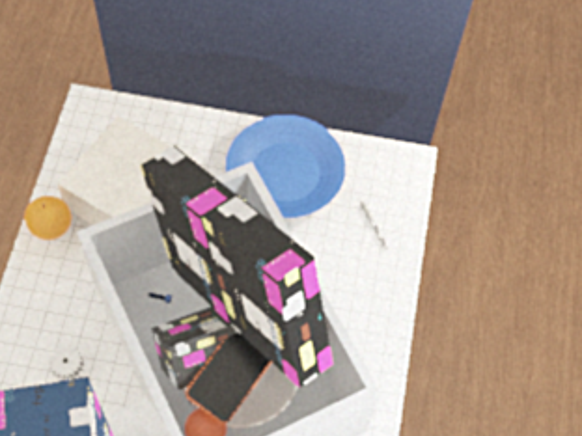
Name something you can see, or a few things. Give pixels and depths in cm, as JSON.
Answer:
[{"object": "gear", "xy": [66, 362], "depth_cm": 142.3}]

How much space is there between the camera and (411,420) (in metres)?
2.108

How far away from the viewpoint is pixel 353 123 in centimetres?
191.2

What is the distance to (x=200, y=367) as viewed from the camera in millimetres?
1300

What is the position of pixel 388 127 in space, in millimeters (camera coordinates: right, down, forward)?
(189, -175, 1901)

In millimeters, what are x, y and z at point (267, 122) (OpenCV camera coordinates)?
(-38, -157, 1613)

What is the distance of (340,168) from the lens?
1577 mm

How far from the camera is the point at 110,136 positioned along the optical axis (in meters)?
1.522

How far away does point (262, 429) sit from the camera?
1.383m

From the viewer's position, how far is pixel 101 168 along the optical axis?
58.83 inches

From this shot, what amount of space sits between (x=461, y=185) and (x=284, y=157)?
0.906 meters

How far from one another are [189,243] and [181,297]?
9.20 inches

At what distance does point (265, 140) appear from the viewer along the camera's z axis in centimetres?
161.1
